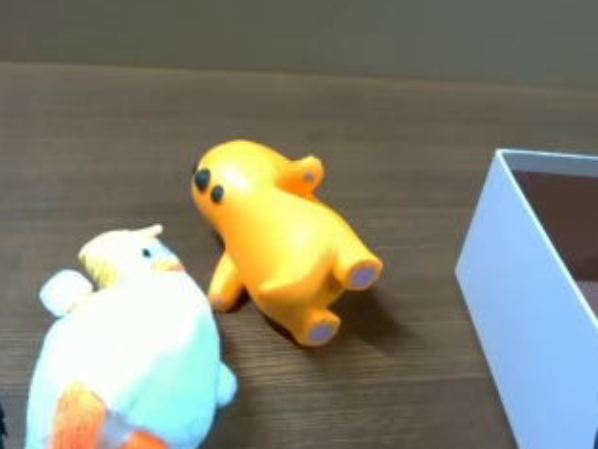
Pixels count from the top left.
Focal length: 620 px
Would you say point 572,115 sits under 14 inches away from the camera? no
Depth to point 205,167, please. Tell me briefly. Around 14.3 inches.
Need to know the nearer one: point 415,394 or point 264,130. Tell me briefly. Going with point 415,394.
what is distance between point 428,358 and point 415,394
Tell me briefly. ~1.1 inches
